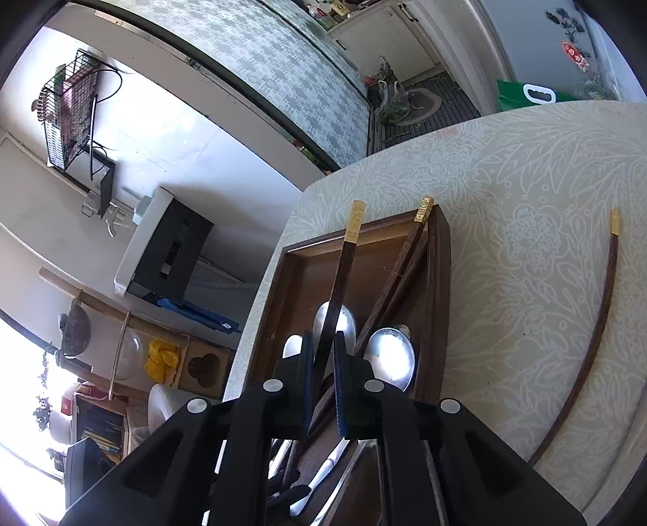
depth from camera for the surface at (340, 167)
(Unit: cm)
Approximately 89.0 centimeters.
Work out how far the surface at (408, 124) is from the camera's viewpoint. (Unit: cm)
The camera is 122.6 centimeters from the surface at (408, 124).
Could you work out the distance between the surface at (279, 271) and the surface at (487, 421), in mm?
It's about 236 millimeters.
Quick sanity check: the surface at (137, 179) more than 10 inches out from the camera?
yes
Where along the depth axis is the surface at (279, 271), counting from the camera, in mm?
Maybe 267 millimeters.
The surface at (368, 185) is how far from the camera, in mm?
Depth: 276 millimeters.
